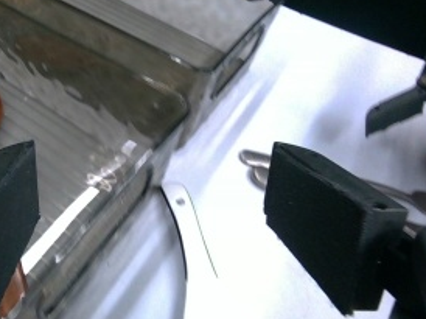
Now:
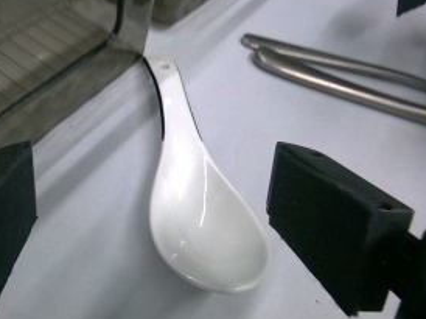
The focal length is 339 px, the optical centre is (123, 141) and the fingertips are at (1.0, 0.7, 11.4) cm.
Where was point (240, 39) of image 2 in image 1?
[238, 155]
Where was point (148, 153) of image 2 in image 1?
[174, 289]
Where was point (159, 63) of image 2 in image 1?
[175, 197]
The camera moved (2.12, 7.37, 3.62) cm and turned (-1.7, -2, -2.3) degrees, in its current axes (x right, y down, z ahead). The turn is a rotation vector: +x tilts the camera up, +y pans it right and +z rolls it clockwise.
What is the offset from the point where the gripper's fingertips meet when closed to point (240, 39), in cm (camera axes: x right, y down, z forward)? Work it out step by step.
Same point in image 1: (238, 155)
Lens distortion: small
With the camera's turn undone = (238, 155) rotated by (1.7, 2, 2.3) degrees = (251, 150)
Parallax in y = 150 - 39 = 111 px
Pixels from centre = 150 - 141 = 9 px
Depth = (focal length · move down - pixels from centre · move ahead) / parallax = (339 · 7.37 - 9 · 3.62) / 111 = (2498.43 - 32.58) / 111 = 2465.85 / 111 = 22.2 cm
Right of the camera = (x - centre x) · depth / focal length = (240 - 123) · 22.2 / 339 = 7.7 cm
Down from the camera = (y - centre y) · depth / focal length = (39 - 141) · 22.2 / 339 = -6.7 cm
Offset = (right, down, depth) - fingertips = (7.7, -6.7, 22.2) - (1.0, 0.7, 11.4) = (6.7, -7.4, 10.8) cm
Would closing now pinch that exact spot? no
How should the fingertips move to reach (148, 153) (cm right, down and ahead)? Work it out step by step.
Same point in image 1: (174, 289)
Lens distortion: small
With the camera's turn undone = (174, 289) rotated by (1.7, 2, 2.3) degrees = (180, 280)
Parallax in y = 280 - 153 = 127 px
Pixels from centre = 280 - 141 = 139 px
Depth = (focal length · move down - pixels from centre · move ahead) / parallax = (339 · 7.37 - 139 · 3.62) / 127 = (2498.43 - 503.18) / 127 = 1995.25 / 127 = 15.7 cm
Right of the camera = (x - centre x) · depth / focal length = (148 - 123) · 15.7 / 339 = 1.2 cm
Down from the camera = (y - centre y) · depth / focal length = (153 - 141) · 15.7 / 339 = 0.6 cm
Offset = (right, down, depth) - fingertips = (1.2, 0.6, 15.7) - (1.0, 0.7, 11.4) = (0.2, -0.1, 4.3) cm
Would closing now pinch that exact spot? no
